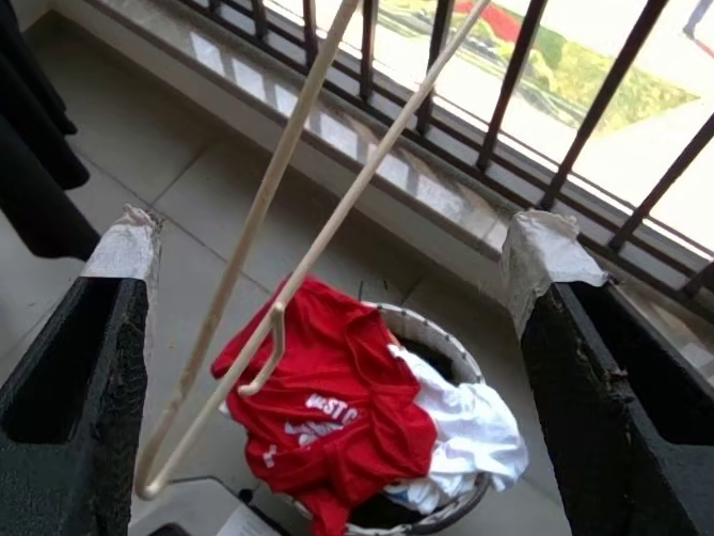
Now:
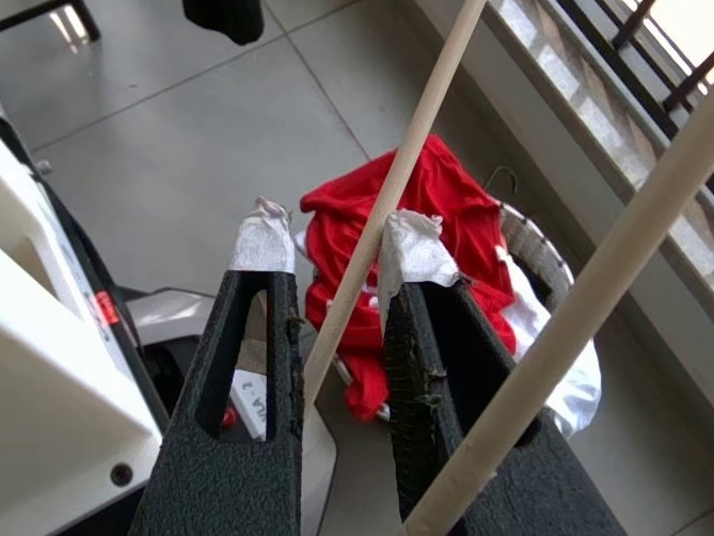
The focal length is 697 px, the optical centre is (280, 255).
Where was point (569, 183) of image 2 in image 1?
[436, 248]
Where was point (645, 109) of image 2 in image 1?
[466, 173]
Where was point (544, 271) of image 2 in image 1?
[439, 346]
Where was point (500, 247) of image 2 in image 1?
[391, 344]
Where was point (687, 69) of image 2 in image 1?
[483, 132]
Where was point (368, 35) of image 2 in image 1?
[222, 179]
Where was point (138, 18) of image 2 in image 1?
[15, 241]
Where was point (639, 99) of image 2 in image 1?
[458, 167]
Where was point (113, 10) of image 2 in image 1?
out of view
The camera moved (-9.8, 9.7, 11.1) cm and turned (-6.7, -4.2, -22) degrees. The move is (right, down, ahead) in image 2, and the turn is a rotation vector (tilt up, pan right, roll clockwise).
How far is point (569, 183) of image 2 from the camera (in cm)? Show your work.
In image 1: (436, 248)
Lens distortion: small
With the camera's turn undone = (436, 248) rotated by (6.7, 4.2, 22) degrees = (497, 237)
Disparity in x = 497 - 569 = -72 px
Pixels from centre = 497 - 280 = 217 px
Depth = (focal length · move right - pixels from centre · move ahead) / disparity = (697 · (-9.8) - 217 · 11.1) / (-72) = (-6830.6 - 2408.7) / (-72) = -9239.3 / (-72) = 128.3 cm
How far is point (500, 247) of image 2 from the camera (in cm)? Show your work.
In image 1: (391, 344)
Lens distortion: small
With the camera's turn undone = (391, 344) rotated by (6.7, 4.2, 22) degrees = (415, 309)
Disparity in x = 415 - 500 = -85 px
Pixels from centre = 415 - 280 = 135 px
Depth = (focal length · move right - pixels from centre · move ahead) / disparity = (697 · (-9.8) - 135 · 11.1) / (-85) = (-6830.6 - 1498.5) / (-85) = -8329.1 / (-85) = 98.0 cm
